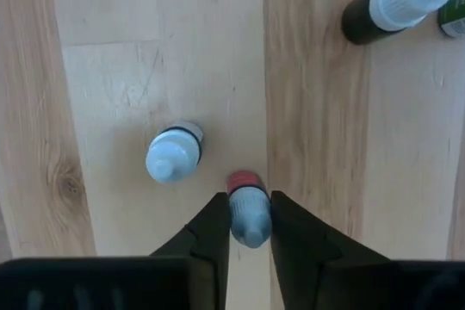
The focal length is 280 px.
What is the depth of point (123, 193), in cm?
13.3
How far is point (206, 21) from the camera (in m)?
0.116
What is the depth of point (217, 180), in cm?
13.1
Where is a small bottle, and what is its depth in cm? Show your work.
Location: (174, 155)
Edges: (150, 145), (199, 159)
Size in pixels = sqrt((199 - 150)^2 + (159 - 145)^2) = 51 px
Real size: about 1.6 cm
Distance from the camera = focal length * real size / size in pixels = 280 * 1.6 / 51 = 8.8 cm
